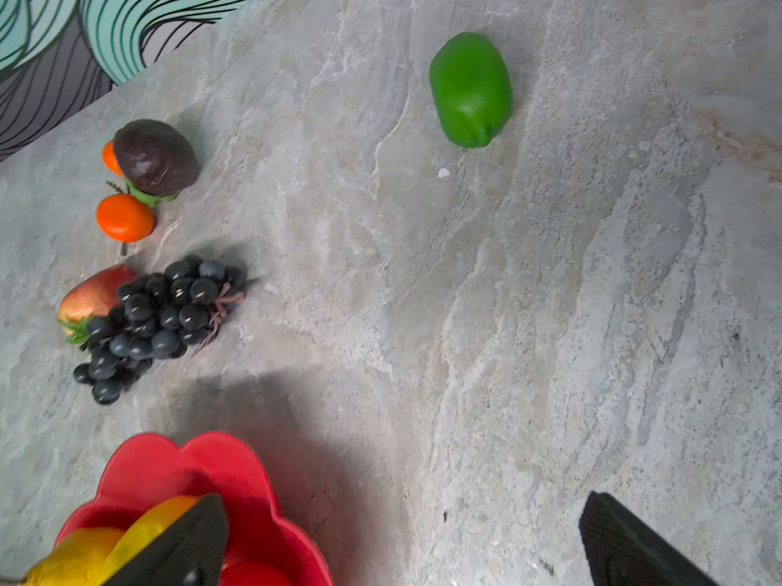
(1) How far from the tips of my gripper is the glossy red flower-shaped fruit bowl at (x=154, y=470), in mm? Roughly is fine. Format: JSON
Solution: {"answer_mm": 252}
